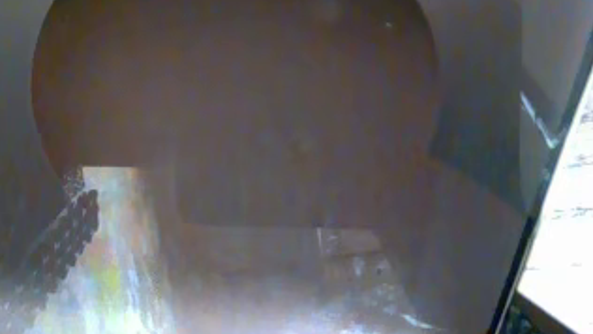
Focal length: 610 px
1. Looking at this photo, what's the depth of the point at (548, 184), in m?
0.090 metres
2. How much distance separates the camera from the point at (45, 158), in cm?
7.9 centimetres
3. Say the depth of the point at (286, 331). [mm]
98 millimetres
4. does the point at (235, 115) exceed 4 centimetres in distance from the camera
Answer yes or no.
yes
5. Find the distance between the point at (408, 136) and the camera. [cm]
8.2 centimetres
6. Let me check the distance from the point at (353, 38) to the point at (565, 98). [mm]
30 millimetres
